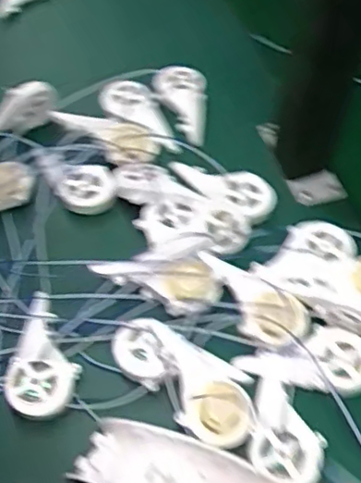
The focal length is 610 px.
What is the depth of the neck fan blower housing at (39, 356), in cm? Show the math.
Edges: (48, 297), (9, 405)
Actual size ~ 8.2 cm
Apparent size = sqrt((48 - 9)**2 + (405 - 297)**2) = 115 px
Depth = focal length * actual size / apparent size = 610 * 8.2 / 115 = 43.5 cm
